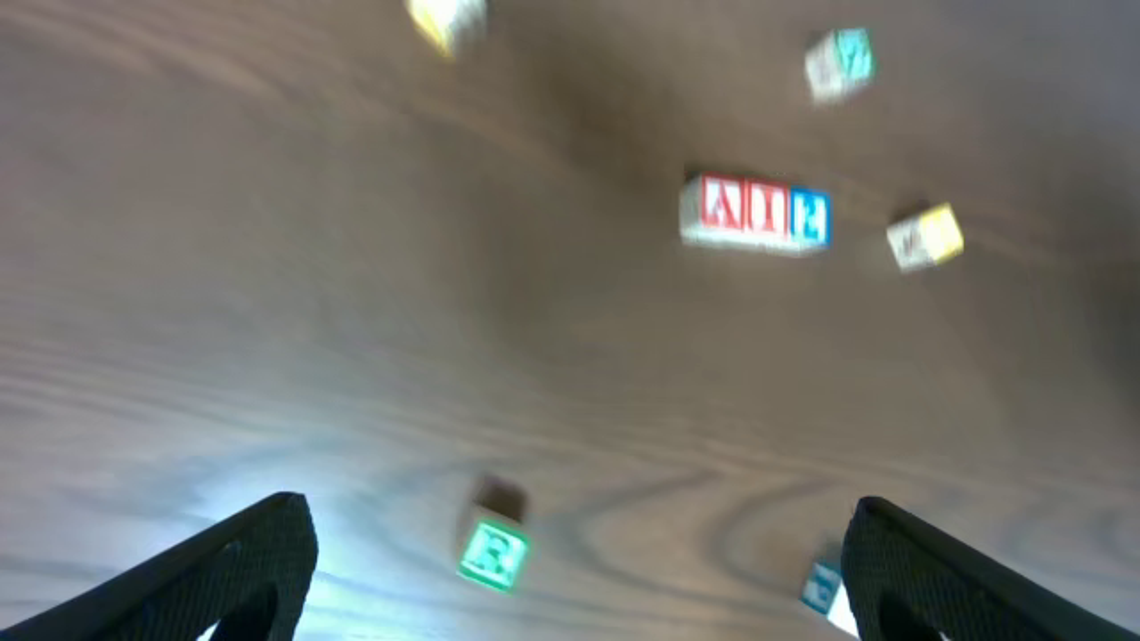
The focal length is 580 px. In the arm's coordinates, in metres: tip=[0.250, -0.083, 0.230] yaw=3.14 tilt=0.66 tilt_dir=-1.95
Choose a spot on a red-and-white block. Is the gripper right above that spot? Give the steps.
Red-and-white block: at (741, 212)
Going straight down, the gripper lands at: (453, 443)
Offset right in the image ~ 0.164 m
Offset up in the image ~ 0.139 m
Image right, in the arm's axes = (cos(yaw), sin(yaw)) = (cos(3.14), sin(3.14)) = (-1.000, 0.002)
Image up, in the arm's axes = (-sin(yaw), cos(yaw)) = (-0.002, -1.000)
Move = offset right * image right + offset up * image up = 0.164 * (-1.000, 0.002) + 0.139 * (-0.002, -1.000) = (-0.164, -0.139) m
Target = tip + move = (0.250, -0.083) + (-0.164, -0.139) = (0.086, -0.222) m
Distance to move = sqrt((-0.164)**2 + (-0.139)**2) = 0.215 m
Lined up (within 0.02 m)? 0.215 >= 0.02, so no
